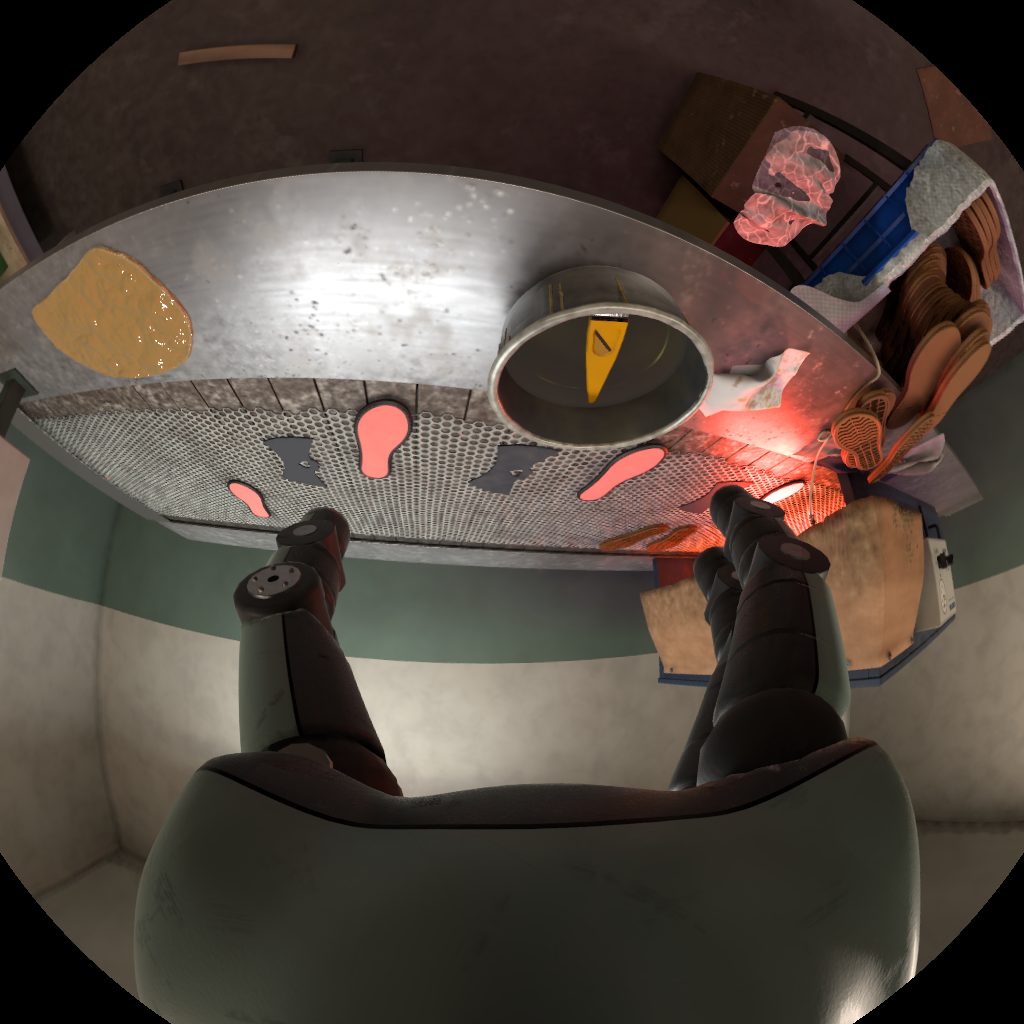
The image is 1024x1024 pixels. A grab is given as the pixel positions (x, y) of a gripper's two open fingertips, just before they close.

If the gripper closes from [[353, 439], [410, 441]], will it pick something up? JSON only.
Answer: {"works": true}

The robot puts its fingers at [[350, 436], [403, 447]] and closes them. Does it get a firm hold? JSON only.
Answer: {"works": true}

